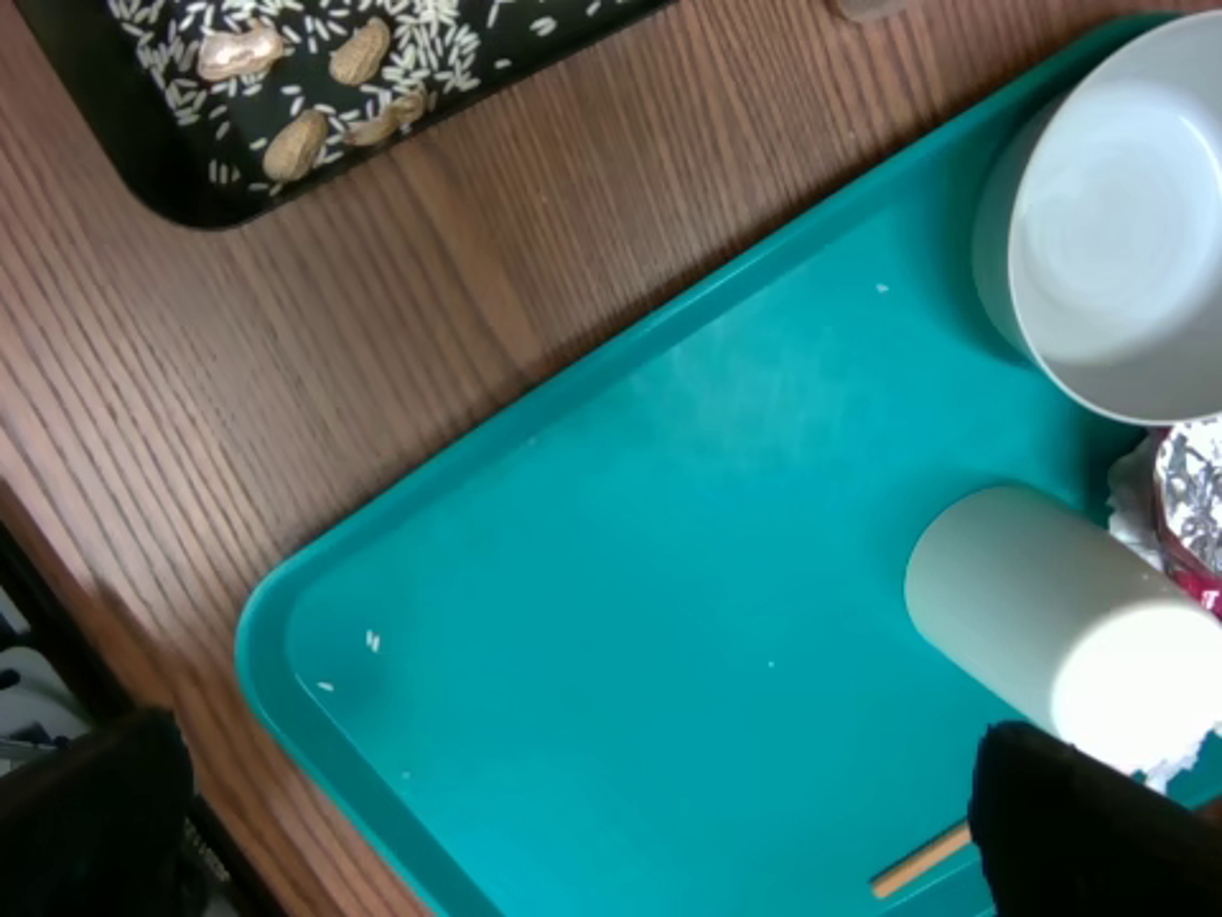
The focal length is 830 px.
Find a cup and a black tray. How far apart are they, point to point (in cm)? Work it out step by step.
Cup: pixel (1065, 635), depth ≈ 24.5 cm
Black tray: pixel (215, 177), depth ≈ 26.8 cm
Difference across the image ≈ 30.1 cm
Depth difference = 26.8 − 24.5 = 2.3 cm
Total distance = √(difference across the image² + depth difference²) = √(30.1² + 2.3²) = 30.2 cm
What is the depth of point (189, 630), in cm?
31.5
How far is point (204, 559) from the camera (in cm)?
30.7
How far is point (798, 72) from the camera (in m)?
0.274
